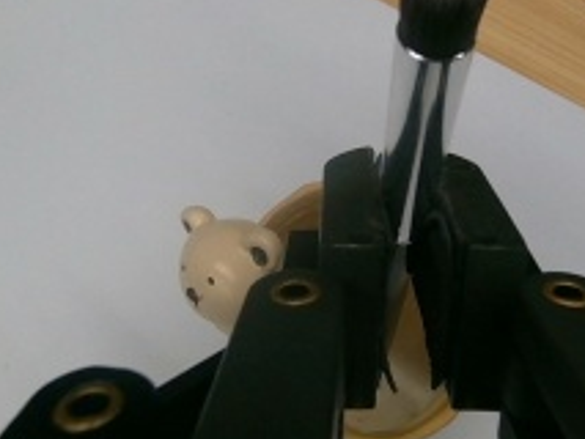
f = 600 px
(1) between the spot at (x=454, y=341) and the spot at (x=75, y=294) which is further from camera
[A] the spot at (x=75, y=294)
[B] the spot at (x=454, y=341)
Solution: A
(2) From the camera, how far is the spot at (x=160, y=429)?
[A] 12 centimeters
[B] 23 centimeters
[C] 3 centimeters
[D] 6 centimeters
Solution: D
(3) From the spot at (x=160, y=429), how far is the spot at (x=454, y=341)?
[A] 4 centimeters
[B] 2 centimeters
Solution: A
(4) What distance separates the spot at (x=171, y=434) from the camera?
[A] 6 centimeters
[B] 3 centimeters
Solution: A
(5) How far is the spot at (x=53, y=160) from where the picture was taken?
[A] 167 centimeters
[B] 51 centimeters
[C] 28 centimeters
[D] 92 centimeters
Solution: C
